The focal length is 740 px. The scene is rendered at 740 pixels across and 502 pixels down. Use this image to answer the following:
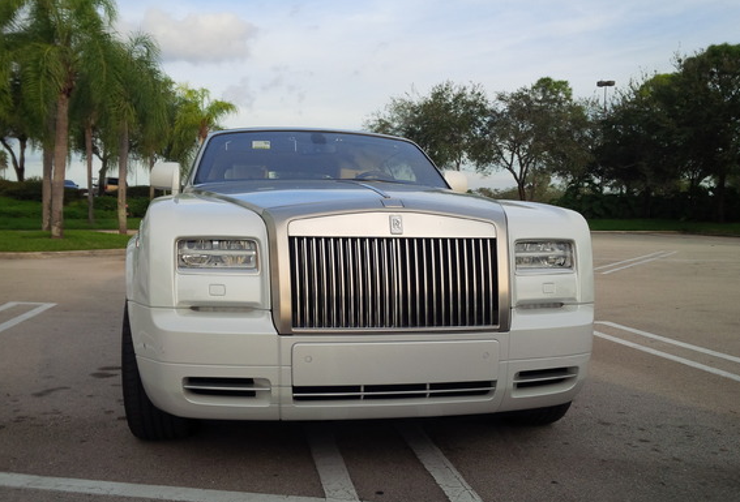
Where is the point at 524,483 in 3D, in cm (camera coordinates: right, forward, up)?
(69, 333, -104)

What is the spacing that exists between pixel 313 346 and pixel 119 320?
17.9 feet

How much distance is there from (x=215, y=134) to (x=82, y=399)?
6.62 feet

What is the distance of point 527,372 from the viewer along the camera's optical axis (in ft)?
11.2

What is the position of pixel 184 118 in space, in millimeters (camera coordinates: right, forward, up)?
(-11022, 43711, 7916)

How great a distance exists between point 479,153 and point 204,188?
41697 mm

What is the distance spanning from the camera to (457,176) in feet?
17.4

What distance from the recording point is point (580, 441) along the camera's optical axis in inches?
157

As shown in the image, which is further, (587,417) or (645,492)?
(587,417)

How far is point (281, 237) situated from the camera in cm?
317

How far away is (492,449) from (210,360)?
158cm

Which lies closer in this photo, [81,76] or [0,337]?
[0,337]

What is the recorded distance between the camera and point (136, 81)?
67.7 feet

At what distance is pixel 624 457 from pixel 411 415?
1.24 m

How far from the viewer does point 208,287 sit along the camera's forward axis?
10.4 ft

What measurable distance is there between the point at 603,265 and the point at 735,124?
24.2 m

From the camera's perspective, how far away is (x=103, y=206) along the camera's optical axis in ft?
131

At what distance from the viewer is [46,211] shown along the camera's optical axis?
24.6m

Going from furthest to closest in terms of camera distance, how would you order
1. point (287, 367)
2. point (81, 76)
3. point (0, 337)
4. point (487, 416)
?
point (81, 76) → point (0, 337) → point (487, 416) → point (287, 367)

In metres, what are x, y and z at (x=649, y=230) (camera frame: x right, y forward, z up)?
(14.92, 39.64, 1.12)

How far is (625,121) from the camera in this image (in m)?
44.6

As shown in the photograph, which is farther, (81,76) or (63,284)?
(81,76)

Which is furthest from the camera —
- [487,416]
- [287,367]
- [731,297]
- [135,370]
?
[731,297]
